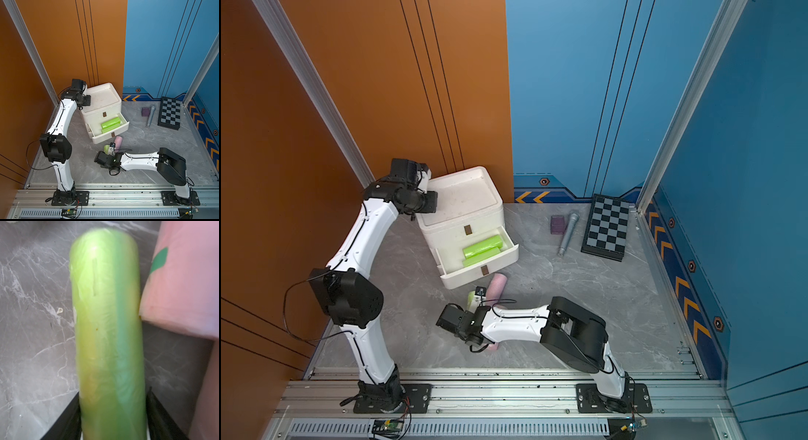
Would the gripper have to move left or right to meet the pink roll seen at [195, 283]? Reply in plain English. -> Right, that's it.
Do the fingers need to come up or go down in the wrist cam's view to aim at the pink roll seen at [195, 283]? Reply in plain English. -> It has to go up to point at the pink roll seen at [195, 283].
depth from camera for the pink roll seen at [195, 283]
In centimetres, please. Reply in plain English. -> The pink roll seen at [195, 283] sits about 5.6 cm away.
